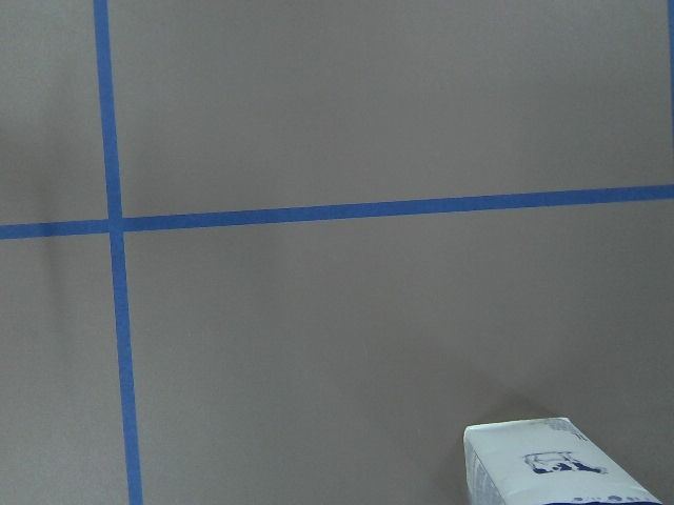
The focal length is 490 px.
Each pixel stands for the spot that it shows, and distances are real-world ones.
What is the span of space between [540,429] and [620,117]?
22.2 centimetres

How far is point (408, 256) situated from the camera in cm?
34.7

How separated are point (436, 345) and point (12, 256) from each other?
0.312m

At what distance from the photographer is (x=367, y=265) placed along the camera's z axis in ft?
1.140

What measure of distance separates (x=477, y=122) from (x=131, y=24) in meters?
0.254

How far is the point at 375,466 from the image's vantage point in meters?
0.352

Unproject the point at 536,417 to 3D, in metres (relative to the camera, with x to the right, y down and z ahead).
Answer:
(0.142, 0.115, 0.348)

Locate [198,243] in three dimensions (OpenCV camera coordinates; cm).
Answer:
(-9.9, -0.8, 34.9)

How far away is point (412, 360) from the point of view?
1.144ft

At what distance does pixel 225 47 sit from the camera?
34.4cm

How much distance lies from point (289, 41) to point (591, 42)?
210 millimetres

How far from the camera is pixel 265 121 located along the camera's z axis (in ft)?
1.134

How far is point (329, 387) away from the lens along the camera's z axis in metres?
0.351

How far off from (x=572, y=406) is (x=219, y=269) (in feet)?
0.883

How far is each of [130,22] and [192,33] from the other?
0.045 metres

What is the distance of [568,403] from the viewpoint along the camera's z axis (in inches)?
13.67

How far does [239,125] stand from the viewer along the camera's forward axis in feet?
1.136

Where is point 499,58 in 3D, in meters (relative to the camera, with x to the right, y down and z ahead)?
(0.113, -0.137, 0.341)
